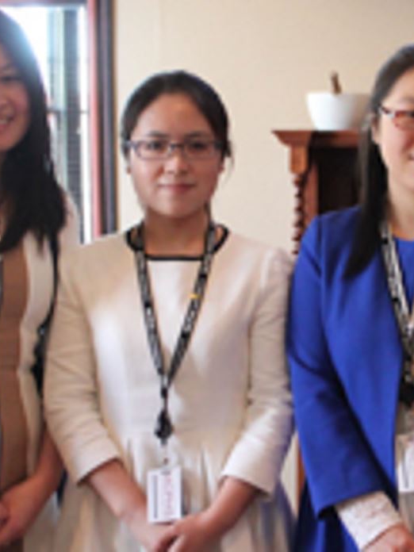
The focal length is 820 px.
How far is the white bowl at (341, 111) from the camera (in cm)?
308.0
